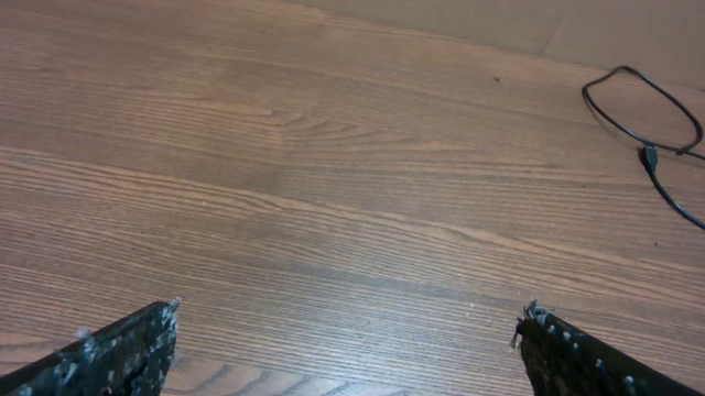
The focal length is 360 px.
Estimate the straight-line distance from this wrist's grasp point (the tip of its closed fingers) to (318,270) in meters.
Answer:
0.240

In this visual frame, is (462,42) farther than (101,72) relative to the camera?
Yes

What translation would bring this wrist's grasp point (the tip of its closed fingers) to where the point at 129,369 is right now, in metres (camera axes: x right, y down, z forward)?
(-0.047, 0.003, -0.019)

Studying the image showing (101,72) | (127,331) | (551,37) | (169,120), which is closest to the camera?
(127,331)

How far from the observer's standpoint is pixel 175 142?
38.9 cm

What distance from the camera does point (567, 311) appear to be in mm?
345

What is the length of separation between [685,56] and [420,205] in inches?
22.60

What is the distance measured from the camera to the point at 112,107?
0.403 meters

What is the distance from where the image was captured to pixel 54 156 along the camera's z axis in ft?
1.166

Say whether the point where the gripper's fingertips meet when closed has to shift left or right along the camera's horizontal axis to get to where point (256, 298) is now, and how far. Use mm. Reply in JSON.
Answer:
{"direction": "left", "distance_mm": 83}

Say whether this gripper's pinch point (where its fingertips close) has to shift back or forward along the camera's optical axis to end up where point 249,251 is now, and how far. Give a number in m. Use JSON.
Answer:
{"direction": "forward", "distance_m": 0.235}

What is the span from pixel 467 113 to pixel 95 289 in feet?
1.517

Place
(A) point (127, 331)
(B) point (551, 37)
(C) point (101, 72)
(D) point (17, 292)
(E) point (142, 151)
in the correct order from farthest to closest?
(B) point (551, 37), (C) point (101, 72), (E) point (142, 151), (D) point (17, 292), (A) point (127, 331)

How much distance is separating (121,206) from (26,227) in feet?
0.244

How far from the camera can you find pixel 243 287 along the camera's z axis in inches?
12.25

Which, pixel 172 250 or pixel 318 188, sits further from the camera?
pixel 318 188

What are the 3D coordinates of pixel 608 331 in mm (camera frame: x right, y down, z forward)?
(245, 128, 340)

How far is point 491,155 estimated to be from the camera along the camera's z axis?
45.2 centimetres

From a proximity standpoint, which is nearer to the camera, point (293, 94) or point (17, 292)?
point (17, 292)

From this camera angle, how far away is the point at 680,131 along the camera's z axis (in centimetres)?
54.8

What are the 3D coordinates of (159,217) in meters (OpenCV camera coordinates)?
(-0.183, 0.018, 0.336)

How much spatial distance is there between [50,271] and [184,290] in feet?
0.362

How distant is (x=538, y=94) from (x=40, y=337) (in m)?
0.646

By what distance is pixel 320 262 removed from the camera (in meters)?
0.335

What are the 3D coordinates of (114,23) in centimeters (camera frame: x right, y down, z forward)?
(-33.0, -24.1, 48.7)

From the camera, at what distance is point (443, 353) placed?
30.5 cm

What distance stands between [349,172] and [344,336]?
0.177m
